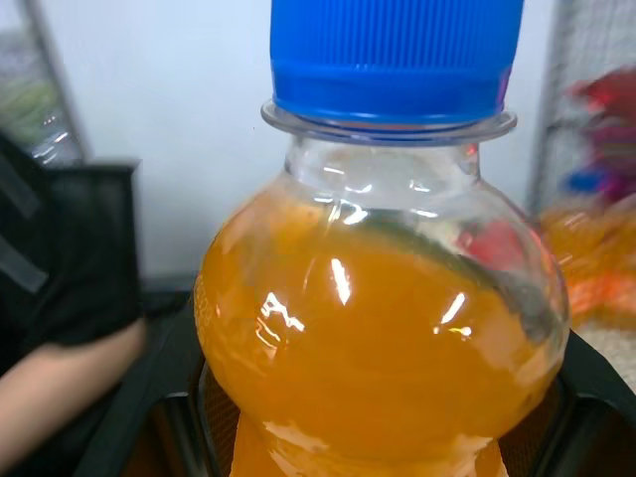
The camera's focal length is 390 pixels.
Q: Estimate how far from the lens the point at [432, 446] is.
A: Its depth is about 6.0 cm.
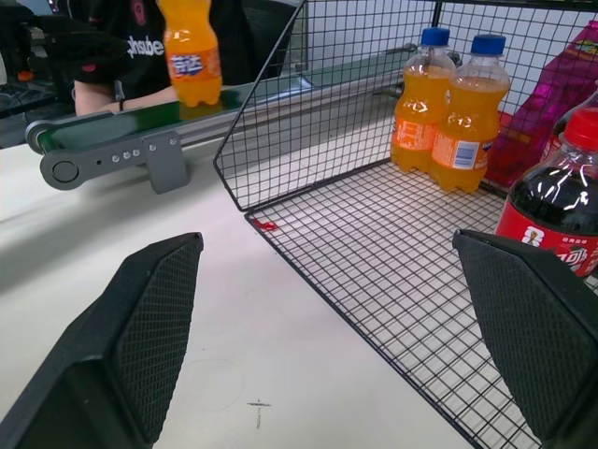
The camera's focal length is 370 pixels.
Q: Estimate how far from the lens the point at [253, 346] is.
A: Its depth is about 27.8 cm.
